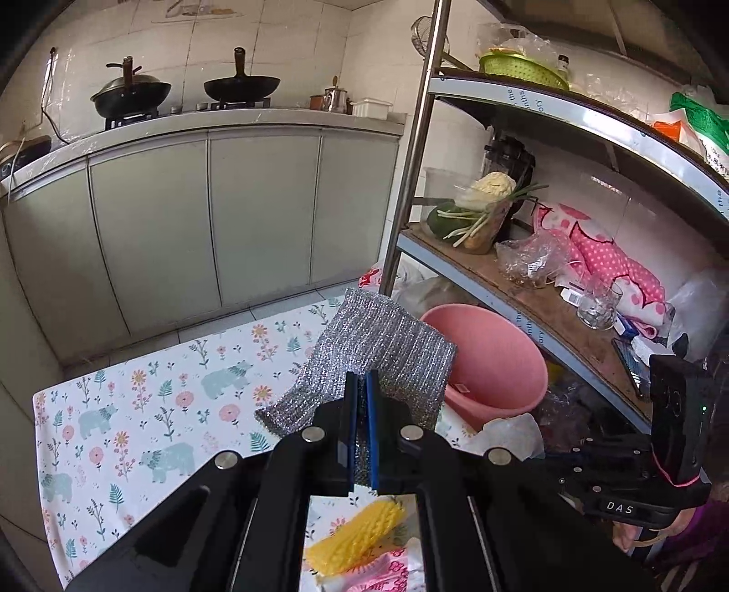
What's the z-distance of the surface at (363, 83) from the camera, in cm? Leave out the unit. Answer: 106.9
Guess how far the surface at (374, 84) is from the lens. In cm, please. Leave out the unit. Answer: 102.2
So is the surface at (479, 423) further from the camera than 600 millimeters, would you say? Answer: no
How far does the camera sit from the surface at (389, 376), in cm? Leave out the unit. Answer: 14.2
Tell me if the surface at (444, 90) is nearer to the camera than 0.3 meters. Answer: no
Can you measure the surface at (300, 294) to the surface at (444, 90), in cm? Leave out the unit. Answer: 100.4
